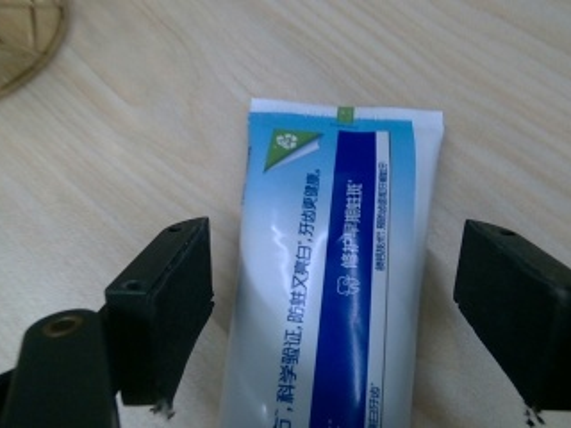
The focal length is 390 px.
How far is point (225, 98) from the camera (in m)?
0.129
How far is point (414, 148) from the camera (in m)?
0.108
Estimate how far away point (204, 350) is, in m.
0.107
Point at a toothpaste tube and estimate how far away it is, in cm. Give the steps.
Location: (341, 170)
Endpoints: (241, 260), (420, 278)
Size in the image = √((420 − 241)² + (278 − 260)²) = 180 px
Physical size ≈ 4.4 cm
Depth = focal length × physical size / size in the image = 390 × 4.4 / 180 = 9.5 cm
